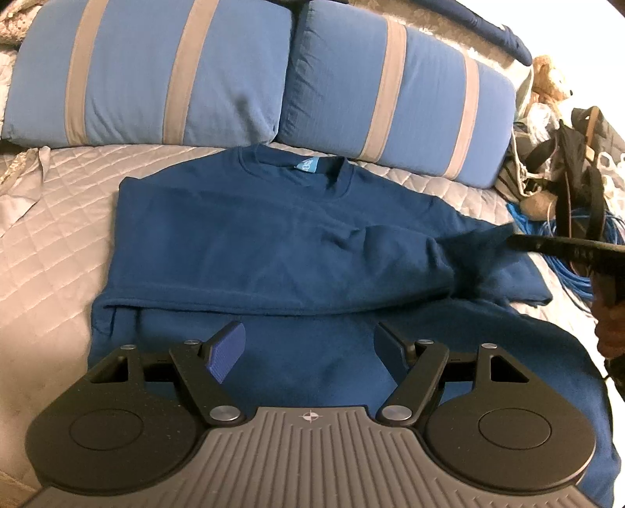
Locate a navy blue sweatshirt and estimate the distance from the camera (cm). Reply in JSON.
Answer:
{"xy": [250, 242], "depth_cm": 31.9}

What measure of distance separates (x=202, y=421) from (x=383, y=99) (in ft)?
1.940

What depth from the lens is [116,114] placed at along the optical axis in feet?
1.232

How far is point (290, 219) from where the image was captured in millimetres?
363

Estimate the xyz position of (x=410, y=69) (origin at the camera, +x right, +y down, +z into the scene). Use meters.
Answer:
(0.206, -0.392, 0.473)

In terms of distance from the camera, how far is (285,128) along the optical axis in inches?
20.46

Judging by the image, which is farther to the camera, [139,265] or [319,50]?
[319,50]

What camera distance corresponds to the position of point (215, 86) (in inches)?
16.29

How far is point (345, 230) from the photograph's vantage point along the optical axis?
0.375m

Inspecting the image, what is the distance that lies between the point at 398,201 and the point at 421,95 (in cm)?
25.4

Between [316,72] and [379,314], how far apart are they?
44.1 cm

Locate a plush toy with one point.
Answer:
[551,81]

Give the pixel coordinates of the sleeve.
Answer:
(475, 254)

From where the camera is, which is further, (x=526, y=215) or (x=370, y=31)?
(x=526, y=215)

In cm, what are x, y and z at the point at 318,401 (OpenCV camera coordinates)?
(0.7, 10.9, 20.9)

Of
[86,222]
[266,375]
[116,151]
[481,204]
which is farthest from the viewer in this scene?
[481,204]

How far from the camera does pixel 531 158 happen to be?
0.583 meters

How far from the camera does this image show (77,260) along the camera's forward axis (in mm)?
256

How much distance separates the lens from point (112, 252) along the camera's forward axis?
0.914ft

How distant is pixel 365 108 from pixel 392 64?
0.115 m
